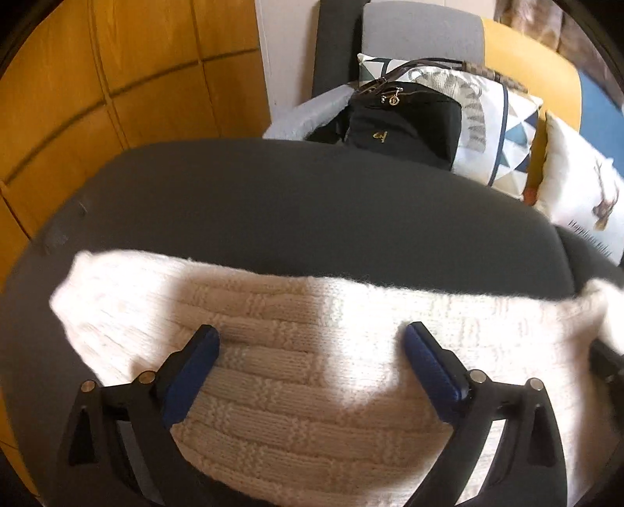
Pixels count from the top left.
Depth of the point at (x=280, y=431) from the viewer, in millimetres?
About 76 millimetres from the camera.
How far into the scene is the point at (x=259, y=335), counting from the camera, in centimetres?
That's 10.2 centimetres.
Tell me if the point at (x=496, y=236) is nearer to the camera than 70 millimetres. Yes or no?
no
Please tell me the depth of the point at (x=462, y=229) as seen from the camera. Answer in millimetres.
144 millimetres.
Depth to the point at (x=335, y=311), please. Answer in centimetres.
Looks like 10.6 centimetres.
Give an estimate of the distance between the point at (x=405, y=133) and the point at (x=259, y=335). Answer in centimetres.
Looks like 47.1 centimetres.
